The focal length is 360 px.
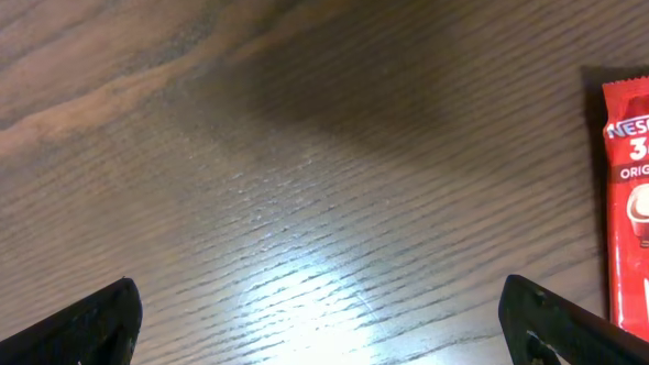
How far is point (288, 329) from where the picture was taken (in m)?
0.177

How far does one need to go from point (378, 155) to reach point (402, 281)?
6.1 centimetres

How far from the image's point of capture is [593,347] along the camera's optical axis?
0.217ft

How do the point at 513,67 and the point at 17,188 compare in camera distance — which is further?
the point at 17,188

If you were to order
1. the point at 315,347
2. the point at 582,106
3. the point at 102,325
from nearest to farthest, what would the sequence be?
the point at 102,325 → the point at 582,106 → the point at 315,347

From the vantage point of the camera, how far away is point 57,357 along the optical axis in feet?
0.215

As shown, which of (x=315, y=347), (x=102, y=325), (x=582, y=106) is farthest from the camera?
(x=315, y=347)

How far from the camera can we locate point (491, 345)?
0.560 feet

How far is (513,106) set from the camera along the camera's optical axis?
15.7cm

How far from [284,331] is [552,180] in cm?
14.3

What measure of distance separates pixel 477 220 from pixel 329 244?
6.9cm

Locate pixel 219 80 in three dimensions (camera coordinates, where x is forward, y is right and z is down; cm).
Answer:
(16.4, -4.9, -4.7)

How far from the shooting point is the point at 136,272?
179mm

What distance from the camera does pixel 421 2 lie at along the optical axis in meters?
0.154

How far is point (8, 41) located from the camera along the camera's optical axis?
169 millimetres

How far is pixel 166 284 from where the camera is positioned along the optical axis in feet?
0.588

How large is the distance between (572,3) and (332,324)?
0.581ft

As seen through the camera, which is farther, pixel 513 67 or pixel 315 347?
pixel 315 347

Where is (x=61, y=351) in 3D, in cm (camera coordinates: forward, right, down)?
(6.6, -5.0, 3.2)

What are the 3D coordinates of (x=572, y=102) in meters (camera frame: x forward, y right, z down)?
(0.155, 0.107, -0.034)

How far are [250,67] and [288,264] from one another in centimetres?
9.5

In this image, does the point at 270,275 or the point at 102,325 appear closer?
the point at 102,325

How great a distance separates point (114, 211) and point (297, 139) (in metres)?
0.100
